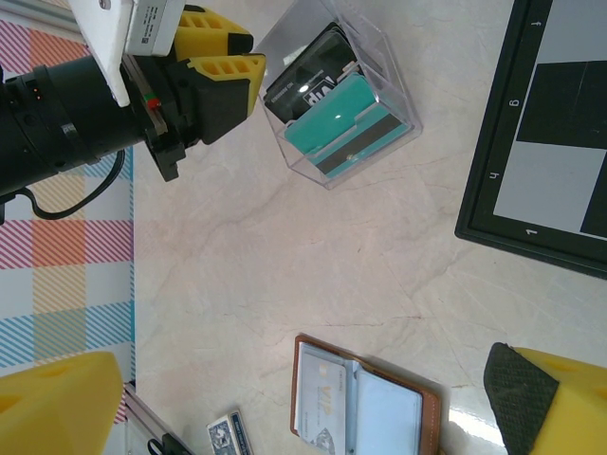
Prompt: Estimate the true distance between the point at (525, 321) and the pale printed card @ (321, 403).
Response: 7.8 inches.

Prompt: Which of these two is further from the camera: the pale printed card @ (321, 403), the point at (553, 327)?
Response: The pale printed card @ (321, 403).

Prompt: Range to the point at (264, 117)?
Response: 16.7 inches.

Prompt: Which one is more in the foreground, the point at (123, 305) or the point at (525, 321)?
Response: The point at (525, 321).

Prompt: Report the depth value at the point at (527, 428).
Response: 3.0 inches.

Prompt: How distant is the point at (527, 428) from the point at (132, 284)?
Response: 32.7 inches.

